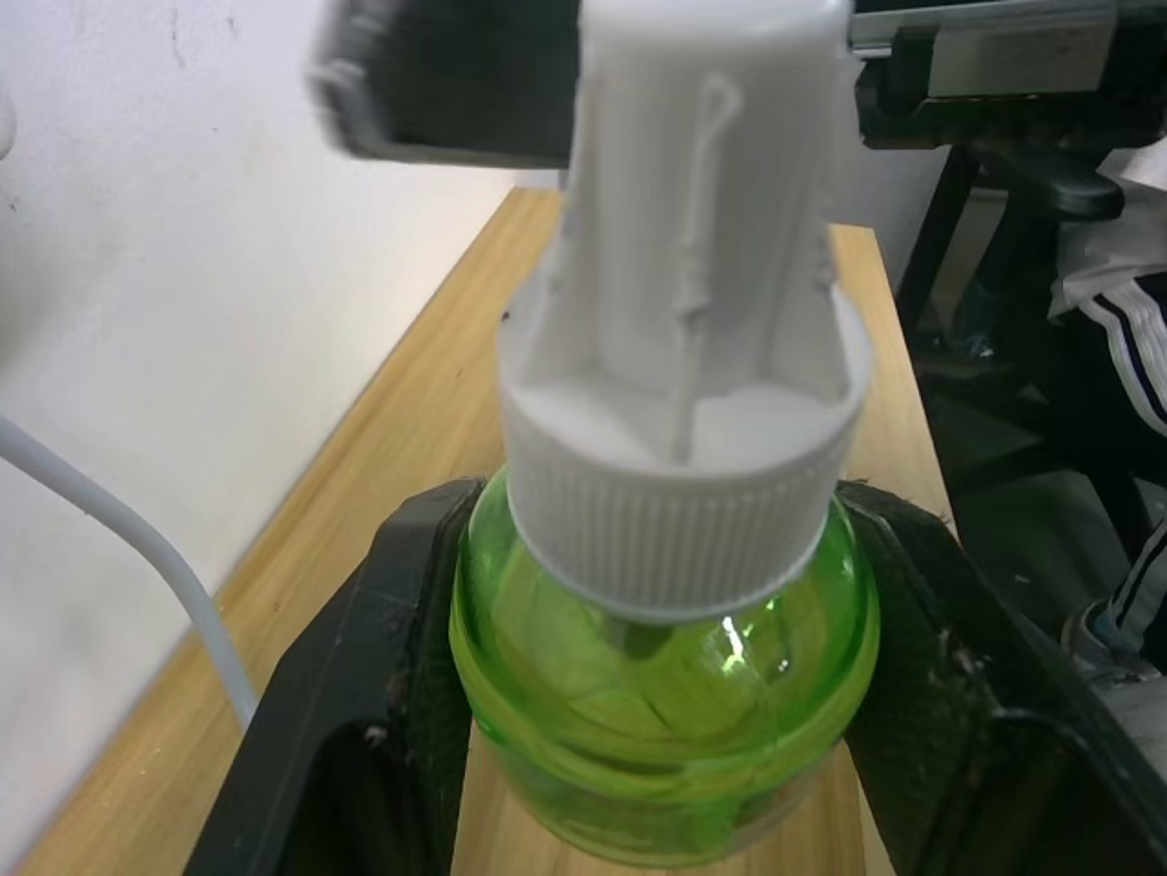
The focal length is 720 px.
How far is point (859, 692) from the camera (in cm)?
6.8
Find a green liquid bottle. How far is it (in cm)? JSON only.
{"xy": [659, 747], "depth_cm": 6.3}
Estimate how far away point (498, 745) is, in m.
0.069
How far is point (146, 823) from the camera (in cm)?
22.6
